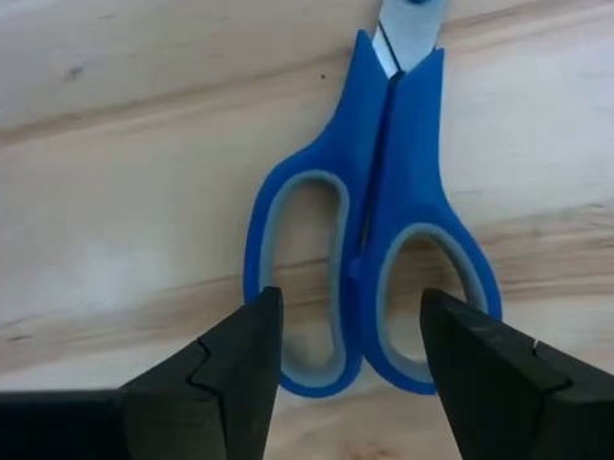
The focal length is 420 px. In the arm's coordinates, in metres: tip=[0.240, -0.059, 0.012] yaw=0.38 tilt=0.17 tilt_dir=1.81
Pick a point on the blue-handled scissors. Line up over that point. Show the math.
Blue-handled scissors: at (366, 243)
Spot straight below the gripper: (352, 301)
Gap right in the image ≈ 0.004 m
Gap up in the image ≈ 0.016 m
Image right, in the arm's axes = (cos(yaw), sin(yaw)) = (cos(0.38), sin(0.38)) = (0.929, 0.371)
Image up, in the arm's axes = (-sin(yaw), cos(yaw)) = (-0.371, 0.929)
Move = gap right * image right + gap up * image up = 0.004 * (0.929, 0.371) + 0.016 * (-0.371, 0.929) = (-0.002, 0.016) m
Target = tip + move = (0.240, -0.059) + (-0.002, 0.016) = (0.238, -0.043) m
Length of the move = sqrt((-0.002)^2 + 0.016^2) = 0.016 m
Lined up before the move (within 0.02 m)? 0.016 < 0.02, so yes
